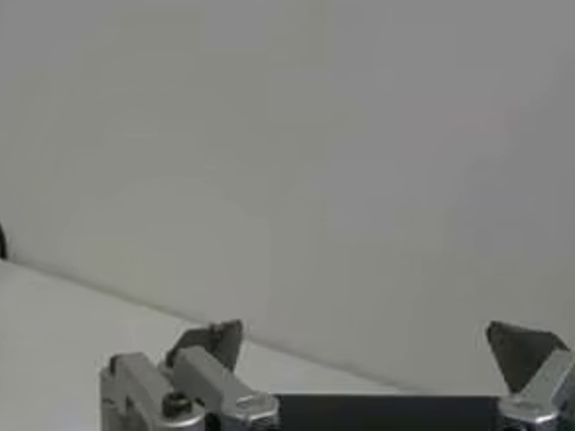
**Question:** Please report the distance between the lens and the point at (353, 386). A rough figure will do.
**Answer:** 21 inches

**Question:** From this vantage point, how far off is the point at (449, 138)? A rough figure will do.
**Answer:** 19 inches

**Question:** Please tell me the depth of the point at (262, 361) as seen from the camera. A rough figure will do.
**Answer:** 21 inches

**Question:** For this image, determine the depth of the point at (227, 187). A rough figure will do.
**Answer:** 22 inches

**Question:** What distance is the point at (290, 268) from the camera at? A rough figure will do.
**Answer:** 22 inches

**Question:** How far away from the viewer does the point at (505, 266) sit? A rough figure will do.
**Answer:** 20 inches

**Question:** The point at (40, 8) is how far from the camera? A rough figure will do.
**Answer:** 22 inches

